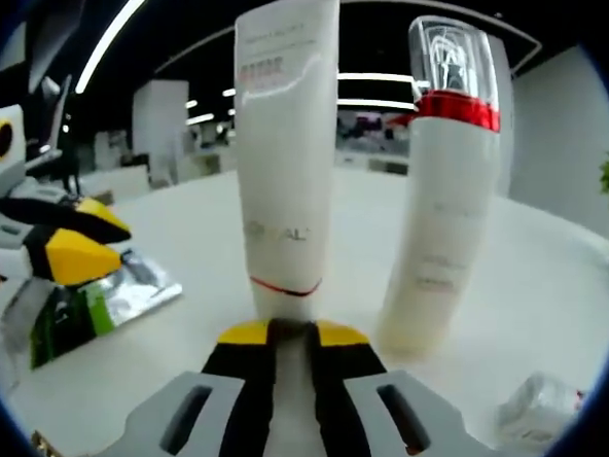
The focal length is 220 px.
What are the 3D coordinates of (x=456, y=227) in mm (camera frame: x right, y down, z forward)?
(59, 0, 71)

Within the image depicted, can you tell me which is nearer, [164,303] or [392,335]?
[392,335]

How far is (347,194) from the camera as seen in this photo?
0.454 m

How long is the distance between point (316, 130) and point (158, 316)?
0.152 metres

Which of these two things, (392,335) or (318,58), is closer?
(318,58)

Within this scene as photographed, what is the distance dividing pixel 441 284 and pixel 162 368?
0.148 metres

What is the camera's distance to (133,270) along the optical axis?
161 millimetres

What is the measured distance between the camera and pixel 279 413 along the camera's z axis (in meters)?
0.073

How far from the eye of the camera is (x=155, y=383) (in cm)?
7.3

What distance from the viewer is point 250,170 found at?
89 millimetres

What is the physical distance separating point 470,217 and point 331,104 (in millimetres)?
72

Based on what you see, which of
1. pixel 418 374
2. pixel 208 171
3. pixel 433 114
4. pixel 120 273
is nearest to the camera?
pixel 433 114

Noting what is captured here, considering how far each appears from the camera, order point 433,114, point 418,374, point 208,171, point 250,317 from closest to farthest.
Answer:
point 433,114, point 418,374, point 250,317, point 208,171

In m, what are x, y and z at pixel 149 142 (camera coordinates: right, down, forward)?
(-2.802, -1.572, 3.025)

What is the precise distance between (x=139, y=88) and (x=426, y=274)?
4.988m

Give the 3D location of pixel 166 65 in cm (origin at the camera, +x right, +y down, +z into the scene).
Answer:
(-248.3, -299.0, 253.5)

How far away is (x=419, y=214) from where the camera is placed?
0.265 ft

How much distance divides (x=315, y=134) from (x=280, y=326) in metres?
0.102

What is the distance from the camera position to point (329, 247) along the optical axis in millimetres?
230

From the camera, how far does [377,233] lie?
0.266 metres

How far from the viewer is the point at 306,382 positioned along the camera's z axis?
90 millimetres

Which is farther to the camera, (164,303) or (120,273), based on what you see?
(120,273)

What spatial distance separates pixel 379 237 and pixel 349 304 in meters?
0.129
